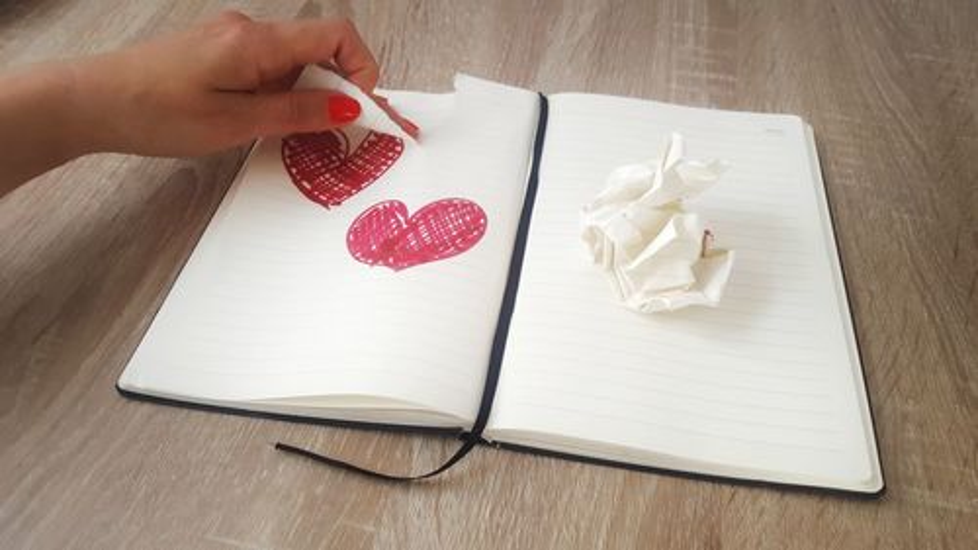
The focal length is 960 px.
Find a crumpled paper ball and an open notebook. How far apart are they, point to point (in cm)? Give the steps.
Crumpled paper ball: at (658, 233), depth ~ 41.5 cm
Open notebook: at (560, 318), depth ~ 41.0 cm
Gap in the image plane ~ 5.6 cm
Depth gap = 41.5 - 41.0 = 0.5 cm
Distance = sqrt(gap in the image plane**2 + depth gap**2) = sqrt(5.6**2 + 0.5**2) = 5.6 cm
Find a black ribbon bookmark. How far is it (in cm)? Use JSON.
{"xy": [495, 341], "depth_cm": 40.3}
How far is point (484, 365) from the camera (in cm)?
39.3
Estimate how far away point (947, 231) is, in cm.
46.5
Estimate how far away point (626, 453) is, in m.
0.378
